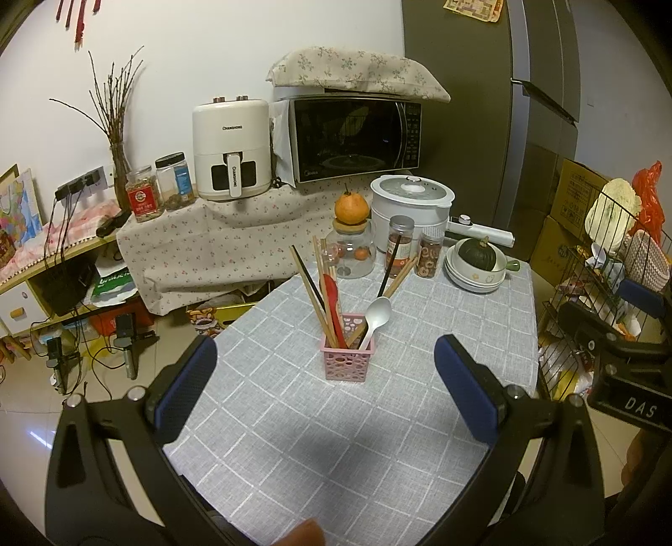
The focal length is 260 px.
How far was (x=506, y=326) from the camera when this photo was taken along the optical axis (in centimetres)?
45.6

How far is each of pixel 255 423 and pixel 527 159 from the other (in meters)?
0.986

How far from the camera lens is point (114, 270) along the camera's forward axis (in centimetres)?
64.2

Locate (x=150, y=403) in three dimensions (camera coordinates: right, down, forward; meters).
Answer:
(-0.057, 0.045, 0.061)

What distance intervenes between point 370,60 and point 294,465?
89.5 cm

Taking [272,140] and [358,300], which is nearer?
[358,300]

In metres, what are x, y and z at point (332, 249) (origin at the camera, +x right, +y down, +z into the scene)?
(0.017, -0.035, 0.608)

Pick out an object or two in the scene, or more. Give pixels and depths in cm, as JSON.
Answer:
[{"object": "red utensil", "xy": [334, 307], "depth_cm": 37.7}, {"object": "pink perforated holder", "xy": [345, 357], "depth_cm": 35.3}, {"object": "white cooker", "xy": [412, 206], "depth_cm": 56.8}, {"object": "grey checked tablecloth", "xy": [294, 420], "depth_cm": 34.2}, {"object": "green squash", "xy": [477, 261], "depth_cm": 51.9}, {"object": "white spoon", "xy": [375, 319], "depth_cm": 35.0}]

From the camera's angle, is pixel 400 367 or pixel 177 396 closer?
pixel 177 396

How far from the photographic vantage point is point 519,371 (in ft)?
1.190

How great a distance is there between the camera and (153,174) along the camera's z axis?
578 millimetres

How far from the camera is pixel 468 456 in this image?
260 millimetres

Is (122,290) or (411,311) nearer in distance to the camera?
(411,311)

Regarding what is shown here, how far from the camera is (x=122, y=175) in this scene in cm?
63.4

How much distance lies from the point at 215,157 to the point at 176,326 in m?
0.611

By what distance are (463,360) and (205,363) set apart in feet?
0.340

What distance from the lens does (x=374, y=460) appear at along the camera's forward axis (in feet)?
0.926

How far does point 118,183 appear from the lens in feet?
2.074
